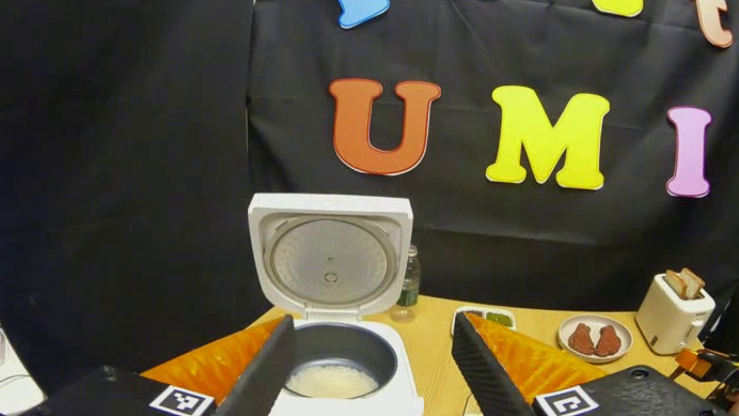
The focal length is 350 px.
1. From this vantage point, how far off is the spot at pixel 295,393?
~37.7 cm
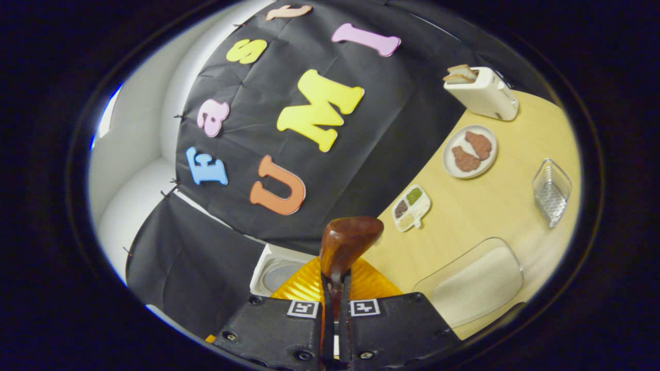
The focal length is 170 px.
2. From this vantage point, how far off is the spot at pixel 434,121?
~54.6 cm
